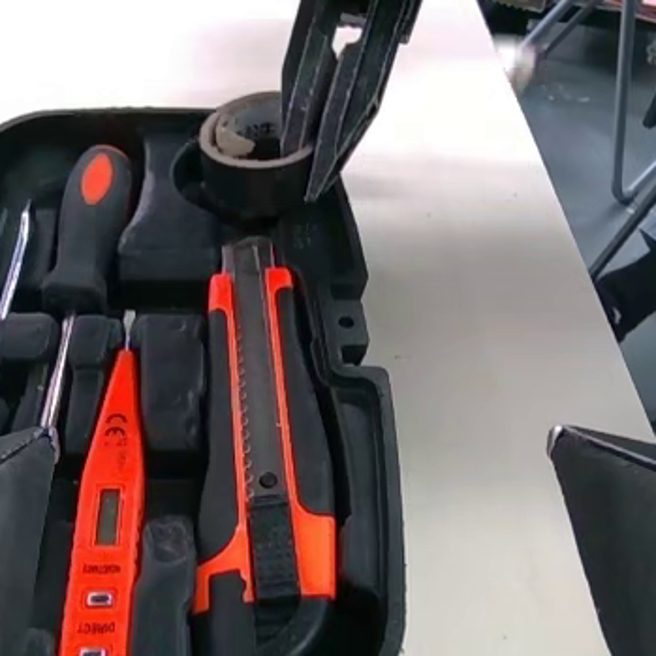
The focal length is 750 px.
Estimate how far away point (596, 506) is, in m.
0.093
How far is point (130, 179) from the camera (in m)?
0.287
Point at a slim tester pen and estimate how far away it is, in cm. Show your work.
Position in the image: (102, 547)
Edges: (76, 520), (142, 527)
Size in the image = √((142 - 76)² + (527 - 520)²) = 66 px
True size ≈ 1.7 cm
Distance = focal length × true size / size in the image = 750 × 1.7 / 66 = 19.3 cm
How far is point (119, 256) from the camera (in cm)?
26.1
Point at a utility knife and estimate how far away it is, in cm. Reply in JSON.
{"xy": [267, 452], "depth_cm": 21.1}
